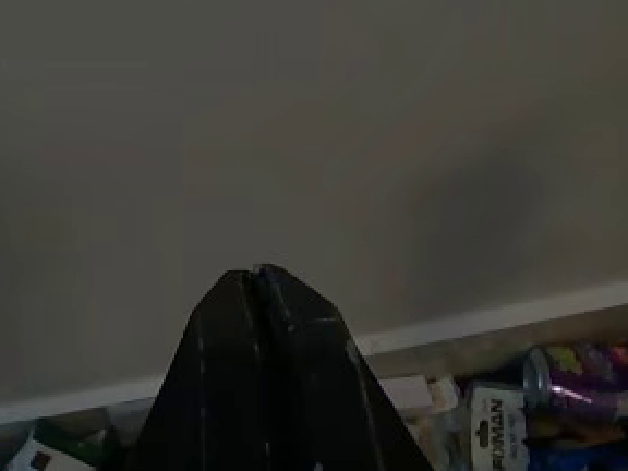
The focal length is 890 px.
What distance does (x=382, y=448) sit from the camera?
0.080 m

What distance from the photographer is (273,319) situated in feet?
0.316

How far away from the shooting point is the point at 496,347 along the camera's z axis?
1.674ft

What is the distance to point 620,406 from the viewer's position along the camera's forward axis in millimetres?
499

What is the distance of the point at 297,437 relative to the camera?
0.079m

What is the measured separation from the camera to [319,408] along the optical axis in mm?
81
